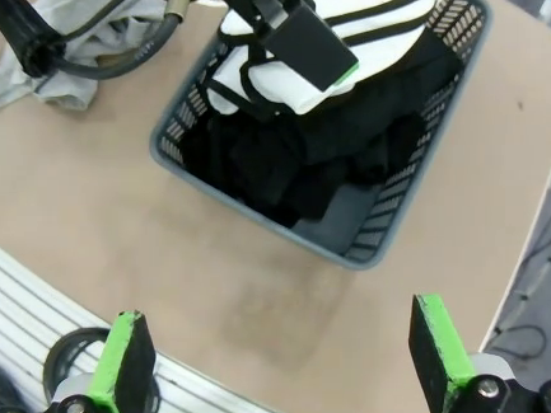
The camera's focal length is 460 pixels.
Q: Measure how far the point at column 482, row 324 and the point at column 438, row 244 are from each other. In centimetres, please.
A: 11.1 centimeters
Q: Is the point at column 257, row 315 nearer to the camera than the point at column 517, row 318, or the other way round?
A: The point at column 257, row 315
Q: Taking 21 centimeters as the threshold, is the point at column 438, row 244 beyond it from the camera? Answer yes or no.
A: Yes
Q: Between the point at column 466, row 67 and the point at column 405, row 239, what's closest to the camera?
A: The point at column 466, row 67
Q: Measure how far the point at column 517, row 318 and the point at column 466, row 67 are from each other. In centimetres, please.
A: 125.3 centimeters
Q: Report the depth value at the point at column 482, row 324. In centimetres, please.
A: 48.7 centimeters
